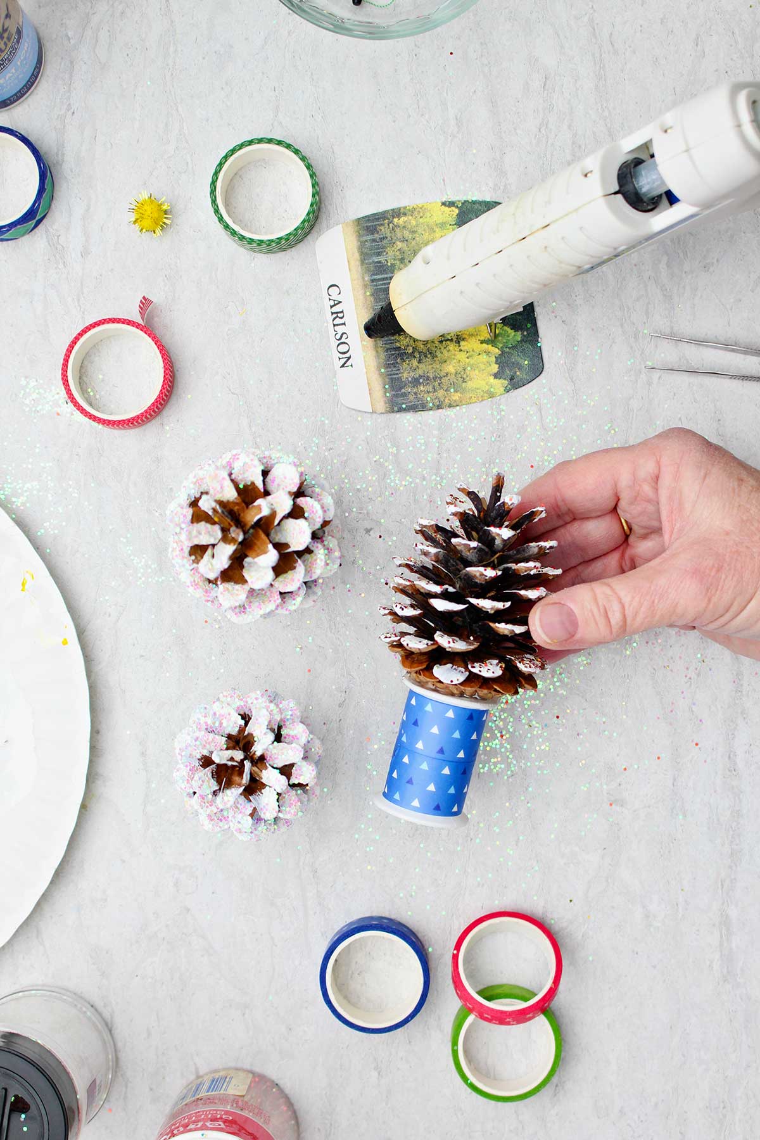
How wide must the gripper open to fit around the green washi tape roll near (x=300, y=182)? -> 42 millimetres
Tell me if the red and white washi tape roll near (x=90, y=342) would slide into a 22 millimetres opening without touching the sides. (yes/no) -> No
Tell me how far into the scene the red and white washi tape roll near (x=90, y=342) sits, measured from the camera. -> 354 millimetres
